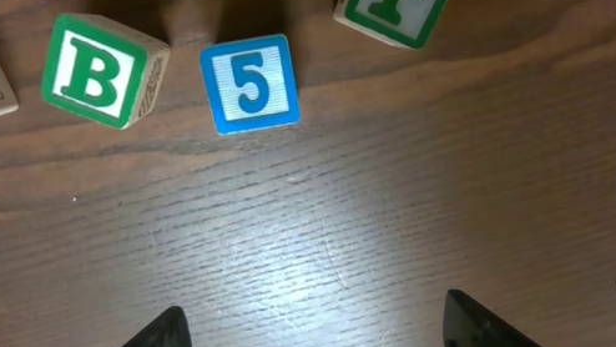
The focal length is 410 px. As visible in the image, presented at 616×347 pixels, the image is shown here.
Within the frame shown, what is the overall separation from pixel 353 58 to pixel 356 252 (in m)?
0.092

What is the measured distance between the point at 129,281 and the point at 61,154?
68 mm

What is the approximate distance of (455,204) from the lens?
0.192m

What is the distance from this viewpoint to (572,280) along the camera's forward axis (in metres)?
0.212

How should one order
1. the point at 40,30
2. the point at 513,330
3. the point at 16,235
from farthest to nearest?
the point at 16,235
the point at 40,30
the point at 513,330

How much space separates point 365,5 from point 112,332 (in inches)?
7.72

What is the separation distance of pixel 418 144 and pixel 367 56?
0.147 feet

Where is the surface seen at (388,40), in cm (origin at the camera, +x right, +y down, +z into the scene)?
(2.8, -4.6, 14.1)

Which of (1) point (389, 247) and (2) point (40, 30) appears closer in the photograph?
(2) point (40, 30)

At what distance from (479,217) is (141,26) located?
171 millimetres

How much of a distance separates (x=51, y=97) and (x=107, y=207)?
6.2 cm

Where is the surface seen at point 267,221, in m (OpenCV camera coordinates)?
(-0.019, 0.023, 0.189)

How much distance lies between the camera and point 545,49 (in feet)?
0.558

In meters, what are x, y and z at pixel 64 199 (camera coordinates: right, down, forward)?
(-0.109, 0.012, 0.179)

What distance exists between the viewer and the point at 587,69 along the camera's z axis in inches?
6.85

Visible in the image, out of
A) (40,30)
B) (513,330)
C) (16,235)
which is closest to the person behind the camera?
(513,330)

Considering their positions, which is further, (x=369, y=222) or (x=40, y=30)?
(x=369, y=222)

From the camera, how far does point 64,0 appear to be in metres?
0.152

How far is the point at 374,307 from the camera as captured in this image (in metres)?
0.210

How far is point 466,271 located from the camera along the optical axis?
206 mm

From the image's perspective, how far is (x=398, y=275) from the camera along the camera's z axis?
0.204 meters

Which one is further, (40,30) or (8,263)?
(8,263)

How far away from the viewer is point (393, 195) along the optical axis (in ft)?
0.619
